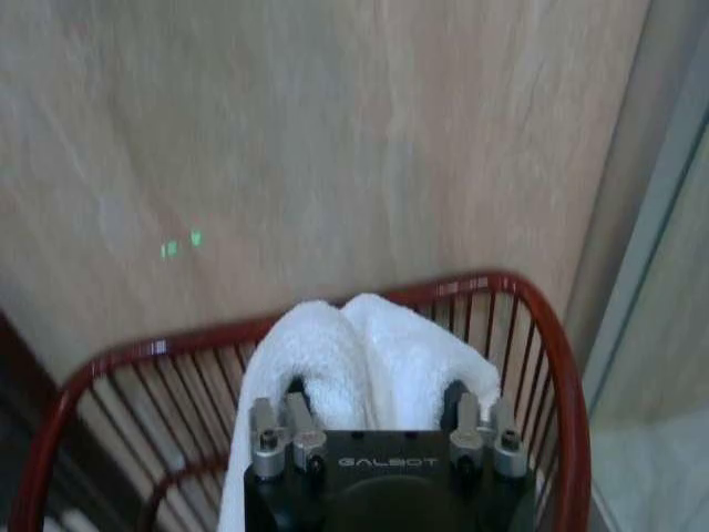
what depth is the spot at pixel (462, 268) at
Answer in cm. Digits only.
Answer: 30.2
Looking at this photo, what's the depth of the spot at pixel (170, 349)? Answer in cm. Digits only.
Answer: 28.9
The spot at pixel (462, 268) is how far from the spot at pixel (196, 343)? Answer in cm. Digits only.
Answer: 22.4
